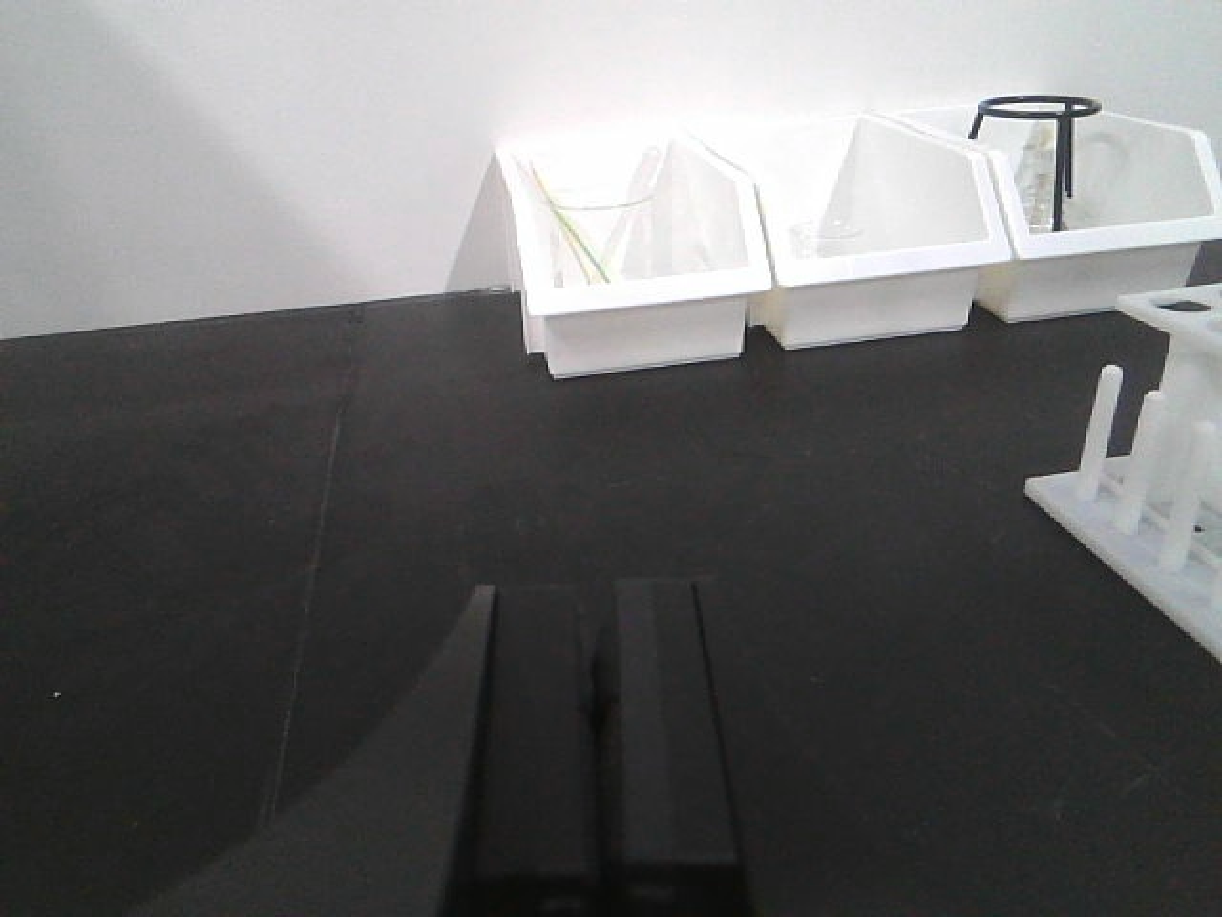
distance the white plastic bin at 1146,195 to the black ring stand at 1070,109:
96 mm
